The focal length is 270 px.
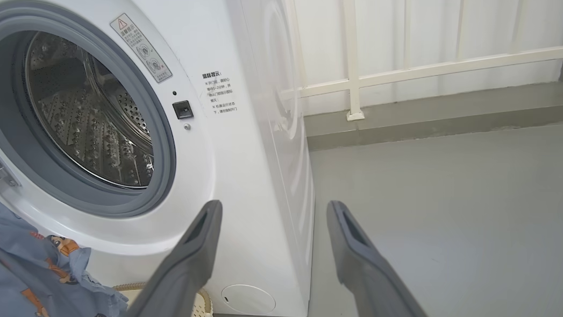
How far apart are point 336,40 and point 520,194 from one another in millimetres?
735

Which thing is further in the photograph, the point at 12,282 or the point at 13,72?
the point at 13,72

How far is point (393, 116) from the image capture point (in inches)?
42.33

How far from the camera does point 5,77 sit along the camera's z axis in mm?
370

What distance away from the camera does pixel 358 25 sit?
98.8cm

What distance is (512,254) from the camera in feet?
1.835

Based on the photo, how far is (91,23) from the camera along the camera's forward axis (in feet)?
0.946

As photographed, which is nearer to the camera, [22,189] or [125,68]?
[125,68]

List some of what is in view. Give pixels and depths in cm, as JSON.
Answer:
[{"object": "pale railing", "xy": [433, 69], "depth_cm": 101.3}]

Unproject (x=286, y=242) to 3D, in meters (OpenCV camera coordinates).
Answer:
(0.007, 0.127, 0.400)

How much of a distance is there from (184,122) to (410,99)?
107.8 centimetres

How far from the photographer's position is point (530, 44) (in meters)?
0.930

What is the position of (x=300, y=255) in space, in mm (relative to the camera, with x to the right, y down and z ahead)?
(35, 178, 485)

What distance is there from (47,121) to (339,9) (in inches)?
36.35

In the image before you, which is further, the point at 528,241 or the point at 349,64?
the point at 349,64

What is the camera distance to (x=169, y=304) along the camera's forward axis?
2.39 inches

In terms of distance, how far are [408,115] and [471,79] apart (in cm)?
30.2

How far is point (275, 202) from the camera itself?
0.362m
